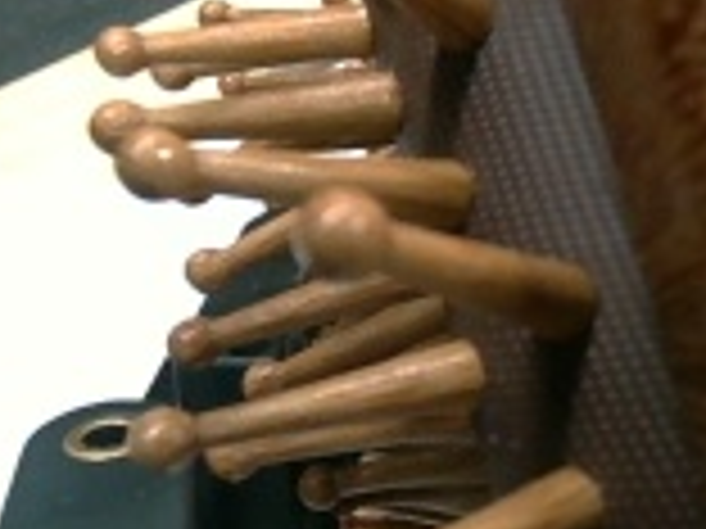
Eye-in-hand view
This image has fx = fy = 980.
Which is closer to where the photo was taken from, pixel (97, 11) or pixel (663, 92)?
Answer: pixel (663, 92)
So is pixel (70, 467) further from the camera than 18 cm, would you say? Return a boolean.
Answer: false
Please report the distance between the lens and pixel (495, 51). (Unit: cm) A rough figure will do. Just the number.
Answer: 7
